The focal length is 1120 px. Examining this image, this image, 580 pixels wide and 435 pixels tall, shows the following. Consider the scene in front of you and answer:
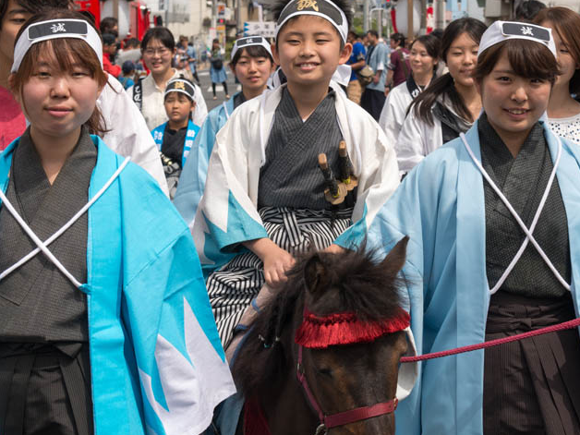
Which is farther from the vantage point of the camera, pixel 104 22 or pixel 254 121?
pixel 104 22

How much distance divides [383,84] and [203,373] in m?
20.9

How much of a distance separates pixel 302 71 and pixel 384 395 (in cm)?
161

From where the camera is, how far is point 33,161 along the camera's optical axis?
3006mm

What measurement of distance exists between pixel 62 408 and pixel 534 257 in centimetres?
145

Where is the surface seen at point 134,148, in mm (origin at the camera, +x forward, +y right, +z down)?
(3882, -534, -239)

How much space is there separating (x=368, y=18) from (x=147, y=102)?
142ft

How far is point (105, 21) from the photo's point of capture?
66.9 feet

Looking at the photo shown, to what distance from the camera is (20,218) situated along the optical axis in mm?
2880

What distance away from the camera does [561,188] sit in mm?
3413

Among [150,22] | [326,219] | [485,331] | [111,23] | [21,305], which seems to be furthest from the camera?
[150,22]

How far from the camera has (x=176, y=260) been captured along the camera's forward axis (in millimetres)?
2981

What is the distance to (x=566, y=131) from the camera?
454cm

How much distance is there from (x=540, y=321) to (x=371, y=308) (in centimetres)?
76

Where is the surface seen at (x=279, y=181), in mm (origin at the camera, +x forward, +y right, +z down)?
(4083, -38, -132)

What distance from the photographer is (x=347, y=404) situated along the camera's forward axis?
113 inches

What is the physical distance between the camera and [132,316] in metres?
2.84

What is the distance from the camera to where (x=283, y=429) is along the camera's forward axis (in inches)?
132

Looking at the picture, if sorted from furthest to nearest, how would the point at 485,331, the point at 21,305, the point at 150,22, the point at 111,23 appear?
the point at 150,22 → the point at 111,23 → the point at 485,331 → the point at 21,305

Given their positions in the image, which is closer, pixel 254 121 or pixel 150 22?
pixel 254 121

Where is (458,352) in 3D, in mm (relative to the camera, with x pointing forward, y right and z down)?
(3270, 496, 397)

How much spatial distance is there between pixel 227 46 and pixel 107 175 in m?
70.9

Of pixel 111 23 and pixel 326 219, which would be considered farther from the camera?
pixel 111 23
